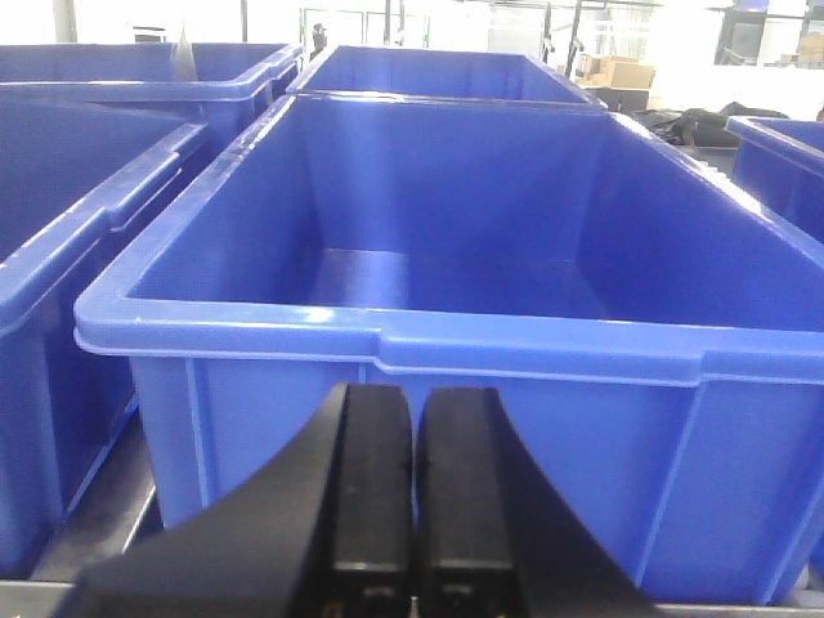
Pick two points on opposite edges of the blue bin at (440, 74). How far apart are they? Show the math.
Physical size ≈ 33.9 cm
Edges: (308, 68), (569, 81)
Size in pixels = √((569 − 308)² + (81 − 68)²) = 261 px
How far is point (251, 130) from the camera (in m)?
0.49
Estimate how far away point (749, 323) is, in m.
0.37
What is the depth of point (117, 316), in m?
0.23
